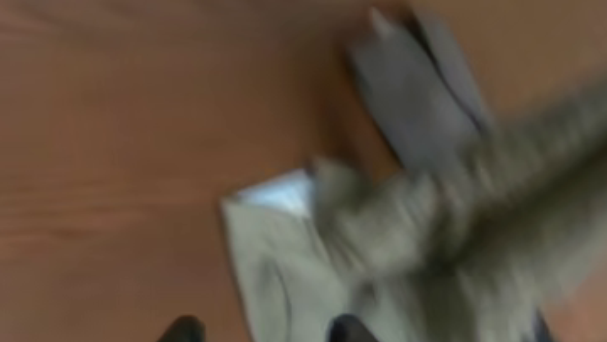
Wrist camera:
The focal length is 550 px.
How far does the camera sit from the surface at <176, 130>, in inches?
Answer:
It's about 23.6in away.
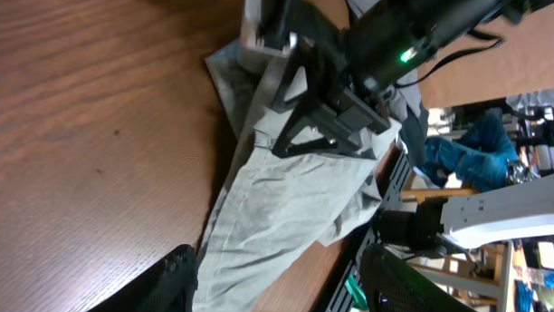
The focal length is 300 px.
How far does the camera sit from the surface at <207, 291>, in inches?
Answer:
It's about 12.6in away.
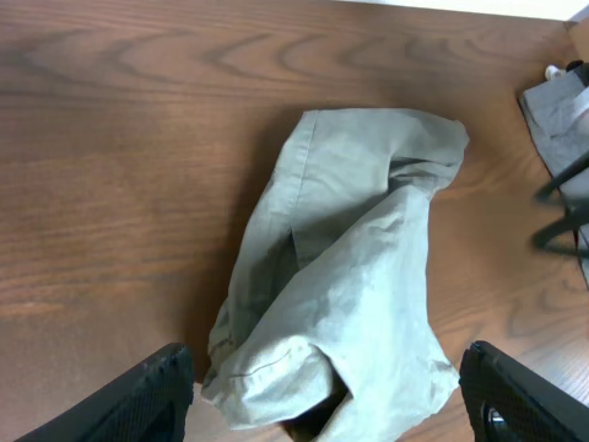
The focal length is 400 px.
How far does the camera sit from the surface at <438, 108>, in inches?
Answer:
It's about 24.9in away.
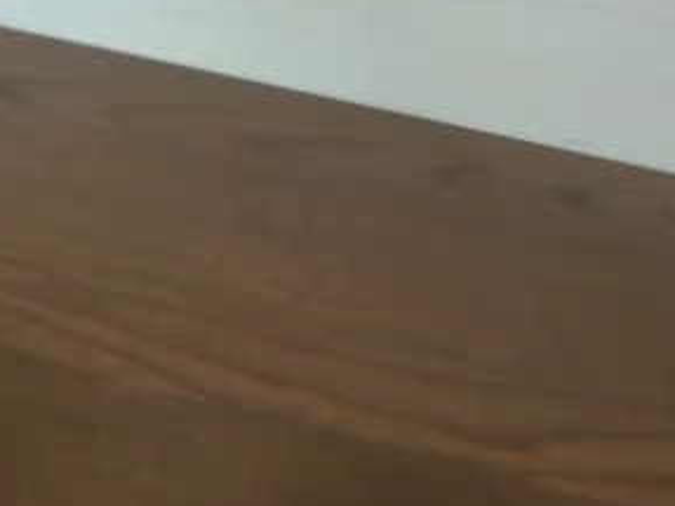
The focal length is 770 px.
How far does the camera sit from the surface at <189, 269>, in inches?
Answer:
It's about 15.9in away.
